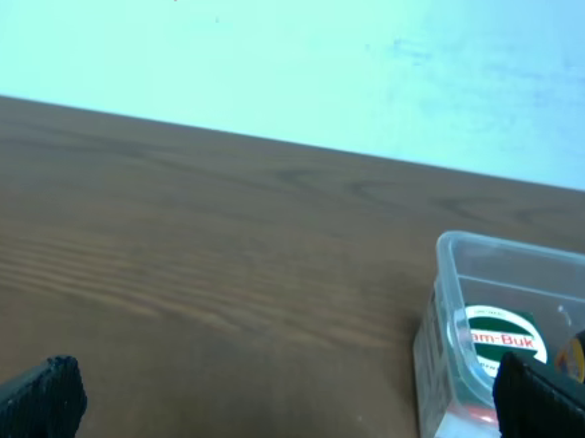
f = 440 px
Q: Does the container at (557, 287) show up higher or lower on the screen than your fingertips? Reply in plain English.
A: The container at (557, 287) is higher in the 2D image.
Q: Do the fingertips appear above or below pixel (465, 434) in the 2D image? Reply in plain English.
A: In the 2D image, the fingertips are above pixel (465, 434).
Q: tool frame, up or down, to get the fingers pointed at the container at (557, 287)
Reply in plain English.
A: In the gripper's own frame, pointing straight at the container at (557, 287) requires the gripper to move down.
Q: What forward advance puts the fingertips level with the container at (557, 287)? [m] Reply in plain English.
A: Along the tool axis, the container at (557, 287) sits beyond the tool tip by 0.18 metres.
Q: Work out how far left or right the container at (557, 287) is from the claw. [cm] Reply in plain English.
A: Taken left-right from the claw, the container at (557, 287) is located 20 centimetres to the right.
